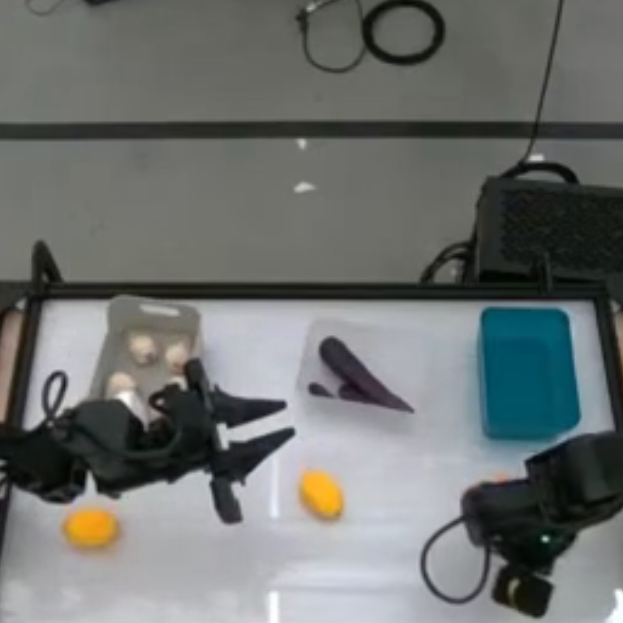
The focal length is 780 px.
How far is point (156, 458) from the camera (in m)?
0.796
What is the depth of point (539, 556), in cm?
86.5
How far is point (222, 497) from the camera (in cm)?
76.8
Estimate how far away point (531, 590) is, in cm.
83.8
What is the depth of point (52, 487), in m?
0.794
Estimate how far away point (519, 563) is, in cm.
86.6
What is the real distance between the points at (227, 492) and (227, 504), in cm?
1.2
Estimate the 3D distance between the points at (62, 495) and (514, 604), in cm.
49.5
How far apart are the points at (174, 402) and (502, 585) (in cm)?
40.5
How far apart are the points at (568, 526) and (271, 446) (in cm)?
30.6
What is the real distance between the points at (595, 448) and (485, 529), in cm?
13.0
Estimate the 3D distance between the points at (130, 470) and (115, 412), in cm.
8.6
